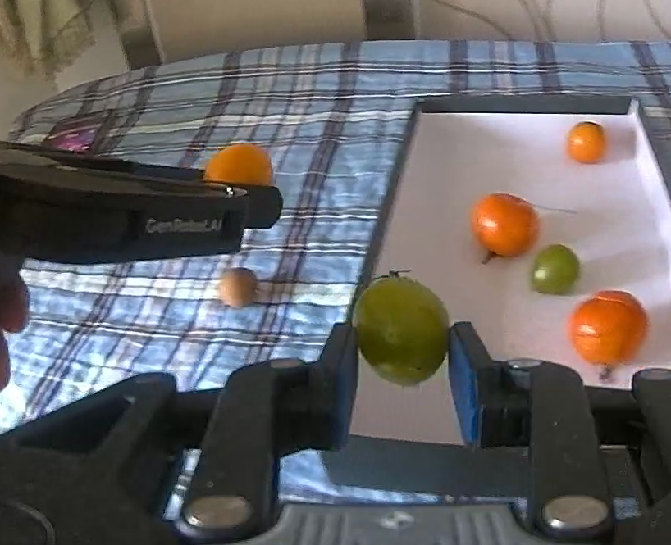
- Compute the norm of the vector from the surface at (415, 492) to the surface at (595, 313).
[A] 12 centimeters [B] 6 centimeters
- A
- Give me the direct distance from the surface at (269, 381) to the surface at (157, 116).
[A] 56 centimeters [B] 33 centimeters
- A
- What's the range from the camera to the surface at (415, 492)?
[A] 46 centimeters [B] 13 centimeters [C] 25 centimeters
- C
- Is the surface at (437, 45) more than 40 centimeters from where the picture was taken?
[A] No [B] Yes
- B
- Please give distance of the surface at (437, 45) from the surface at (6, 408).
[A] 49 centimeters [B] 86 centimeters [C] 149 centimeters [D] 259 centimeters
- A
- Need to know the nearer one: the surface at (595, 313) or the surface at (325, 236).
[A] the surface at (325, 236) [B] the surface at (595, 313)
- B
